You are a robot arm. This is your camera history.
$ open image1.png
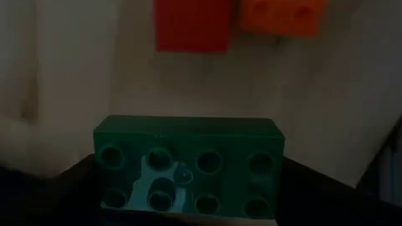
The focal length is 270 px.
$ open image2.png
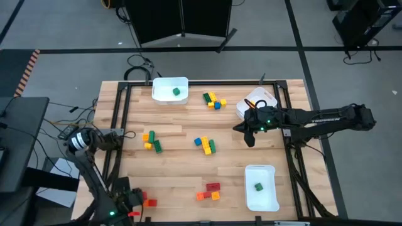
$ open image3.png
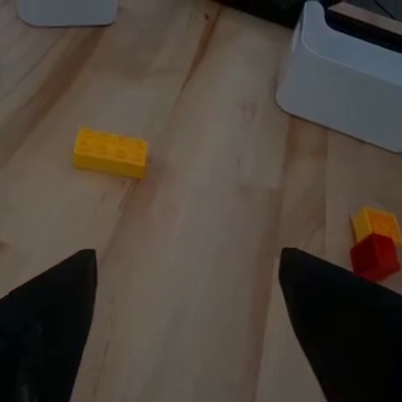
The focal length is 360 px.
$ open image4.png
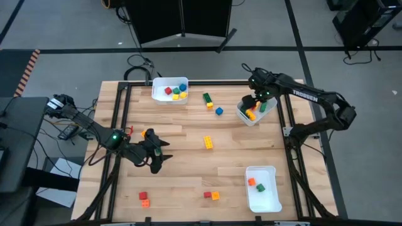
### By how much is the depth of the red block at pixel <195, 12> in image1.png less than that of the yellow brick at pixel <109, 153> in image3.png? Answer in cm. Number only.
21.3

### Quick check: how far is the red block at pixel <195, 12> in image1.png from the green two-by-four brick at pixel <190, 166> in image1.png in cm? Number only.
6.3

